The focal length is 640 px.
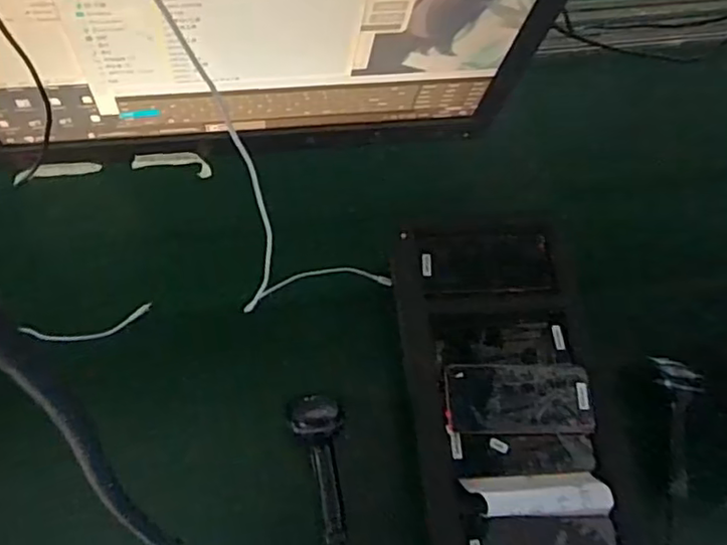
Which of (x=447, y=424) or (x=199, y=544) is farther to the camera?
(x=199, y=544)

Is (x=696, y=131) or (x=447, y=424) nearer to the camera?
(x=447, y=424)

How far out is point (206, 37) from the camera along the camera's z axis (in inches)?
14.08

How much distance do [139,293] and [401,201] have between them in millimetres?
390

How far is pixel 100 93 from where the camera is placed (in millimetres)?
387

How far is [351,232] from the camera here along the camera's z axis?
92.4 cm

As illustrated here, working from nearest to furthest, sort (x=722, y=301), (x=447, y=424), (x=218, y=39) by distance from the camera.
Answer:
(x=218, y=39) → (x=447, y=424) → (x=722, y=301)

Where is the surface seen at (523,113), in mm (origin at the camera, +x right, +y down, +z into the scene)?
(208, -211, 856)

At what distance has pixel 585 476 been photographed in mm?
731

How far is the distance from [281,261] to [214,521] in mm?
371

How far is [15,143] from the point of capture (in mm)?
421

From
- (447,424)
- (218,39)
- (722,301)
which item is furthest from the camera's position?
(722,301)

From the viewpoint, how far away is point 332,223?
93.0cm

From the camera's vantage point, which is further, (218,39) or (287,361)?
(287,361)

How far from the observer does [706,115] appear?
32.09 inches

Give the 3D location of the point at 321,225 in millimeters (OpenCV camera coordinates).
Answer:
(-64, -69, 933)

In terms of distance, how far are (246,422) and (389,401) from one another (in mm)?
204

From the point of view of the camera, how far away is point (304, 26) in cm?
36.4

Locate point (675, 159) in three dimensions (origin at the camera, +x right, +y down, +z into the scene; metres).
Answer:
(0.397, -0.147, 0.857)

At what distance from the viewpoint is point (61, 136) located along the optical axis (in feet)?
1.376

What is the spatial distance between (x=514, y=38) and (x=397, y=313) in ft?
1.696

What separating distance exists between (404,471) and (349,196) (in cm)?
38.0

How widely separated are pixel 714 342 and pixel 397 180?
439 mm
